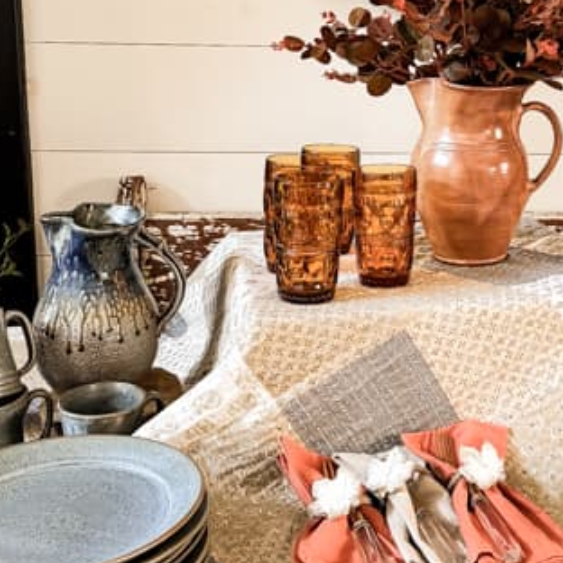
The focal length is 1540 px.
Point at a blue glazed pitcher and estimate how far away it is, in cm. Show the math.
Position in the image: (100, 296)
Opposite edges: (91, 381), (109, 203)
Size in the image = √((109 − 91)² + (381 − 203)²) = 179 px
Actual size ≈ 18.5 cm
Depth = focal length × actual size ÷ size in the image = 1540 × 18.5 ÷ 179 = 159.2 cm
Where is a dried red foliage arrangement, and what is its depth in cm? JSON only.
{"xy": [477, 4], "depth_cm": 165.5}
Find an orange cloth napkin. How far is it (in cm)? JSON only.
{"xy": [495, 506], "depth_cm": 146.6}
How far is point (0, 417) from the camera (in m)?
1.497
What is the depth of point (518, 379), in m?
1.611
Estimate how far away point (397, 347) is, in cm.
158.6
